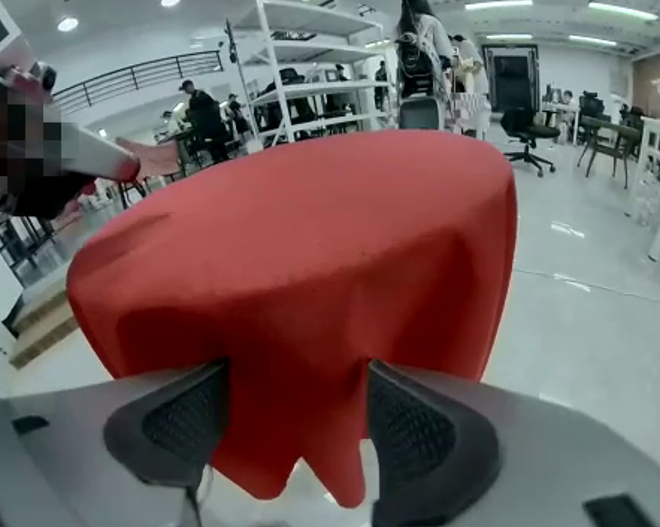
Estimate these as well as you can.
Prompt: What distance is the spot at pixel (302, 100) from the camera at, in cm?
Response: 242.5 centimetres from the camera.

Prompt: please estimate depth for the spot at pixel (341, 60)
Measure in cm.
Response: That's 228.7 centimetres.

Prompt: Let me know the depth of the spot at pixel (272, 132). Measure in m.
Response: Approximately 2.023 metres.

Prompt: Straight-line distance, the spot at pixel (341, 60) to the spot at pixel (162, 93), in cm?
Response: 586.8 centimetres

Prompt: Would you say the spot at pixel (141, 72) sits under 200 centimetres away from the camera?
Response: no

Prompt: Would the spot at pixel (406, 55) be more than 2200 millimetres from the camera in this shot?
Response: no

